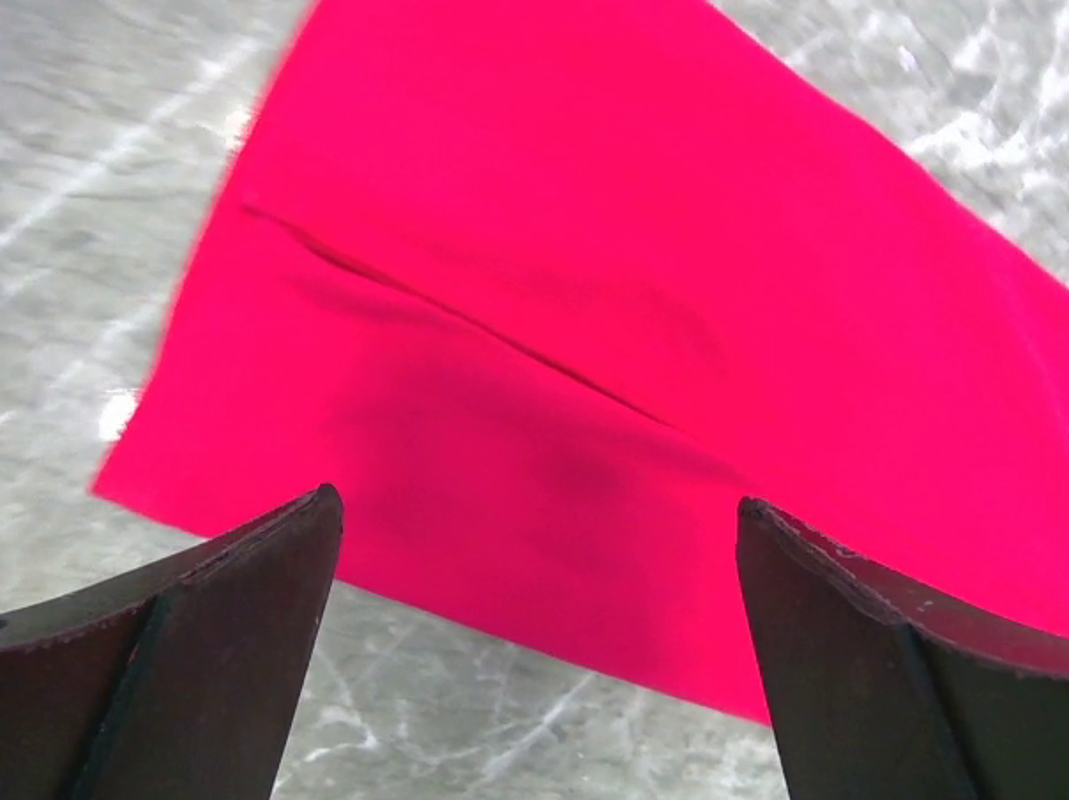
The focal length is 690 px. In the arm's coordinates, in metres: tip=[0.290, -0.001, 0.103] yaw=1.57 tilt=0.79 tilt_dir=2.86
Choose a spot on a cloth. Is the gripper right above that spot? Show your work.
Cloth: at (555, 281)
Where the gripper would land: (476, 447)
Offset right in the picture ~ 0.027 m
Offset up in the picture ~ 0.055 m
Picture right, in the arm's axes = (cos(yaw), sin(yaw)) = (cos(1.57), sin(1.57)) = (0.001, 1.000)
Picture up, in the arm's axes = (-sin(yaw), cos(yaw)) = (-1.000, 0.001)
Move = offset right * picture right + offset up * picture up = 0.027 * (0.001, 1.000) + 0.055 * (-1.000, 0.001) = (-0.055, 0.027) m
Target = tip + move = (0.290, -0.001) + (-0.055, 0.027) = (0.235, 0.026) m
Distance to move = sqrt((-0.055)**2 + 0.027**2) = 0.061 m
Lined up (within 0.02 m)? 0.061 >= 0.02, so no
